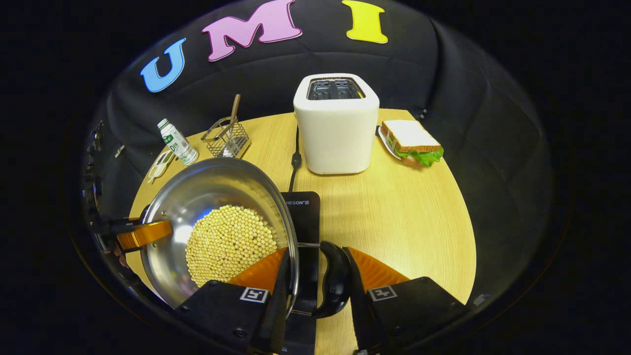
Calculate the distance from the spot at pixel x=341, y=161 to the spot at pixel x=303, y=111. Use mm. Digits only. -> 118
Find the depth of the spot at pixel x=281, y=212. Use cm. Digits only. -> 13.1
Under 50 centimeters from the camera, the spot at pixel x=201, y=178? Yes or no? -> yes
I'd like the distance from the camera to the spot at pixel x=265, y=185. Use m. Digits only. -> 0.154
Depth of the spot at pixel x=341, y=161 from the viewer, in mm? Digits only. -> 267
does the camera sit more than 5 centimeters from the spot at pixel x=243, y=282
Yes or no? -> yes
